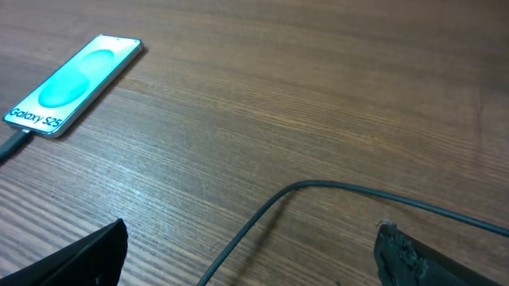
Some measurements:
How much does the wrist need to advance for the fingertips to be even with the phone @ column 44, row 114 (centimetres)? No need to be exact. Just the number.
15
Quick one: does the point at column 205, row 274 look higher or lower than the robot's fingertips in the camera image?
lower
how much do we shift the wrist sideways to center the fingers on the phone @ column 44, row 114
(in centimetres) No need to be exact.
19 left
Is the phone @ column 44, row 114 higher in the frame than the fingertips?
yes
